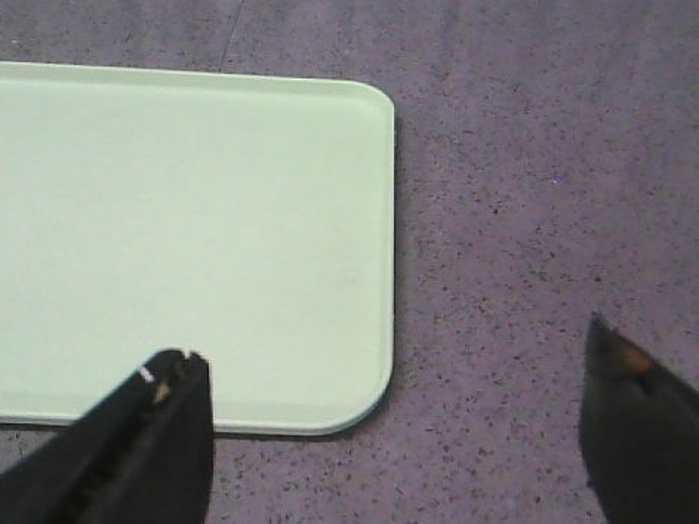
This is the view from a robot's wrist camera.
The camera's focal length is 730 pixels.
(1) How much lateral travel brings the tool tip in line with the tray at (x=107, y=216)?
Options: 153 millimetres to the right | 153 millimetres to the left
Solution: 153 millimetres to the left
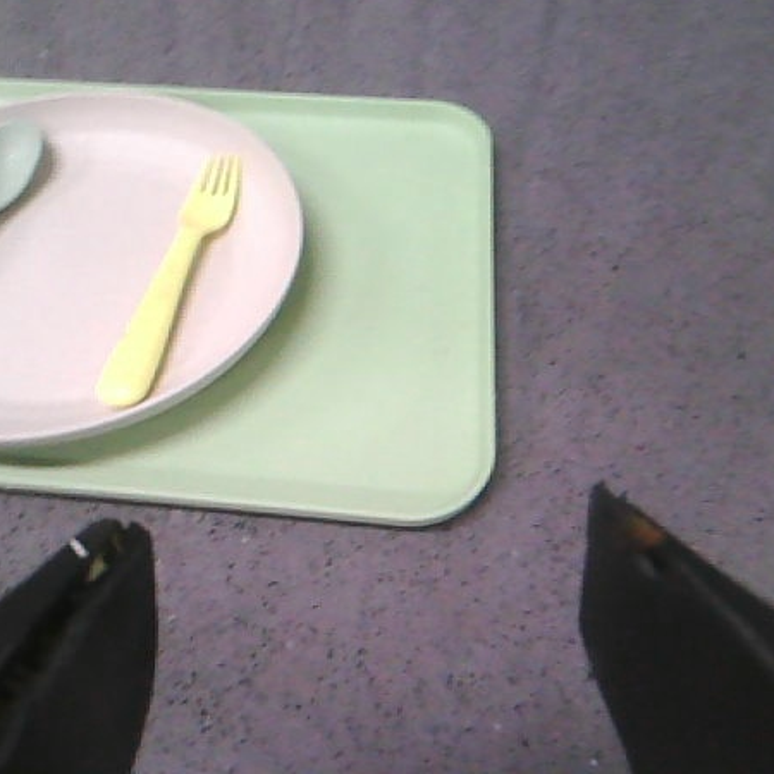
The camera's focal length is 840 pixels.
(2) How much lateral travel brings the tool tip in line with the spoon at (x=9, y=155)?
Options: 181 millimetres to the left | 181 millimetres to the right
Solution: 181 millimetres to the left
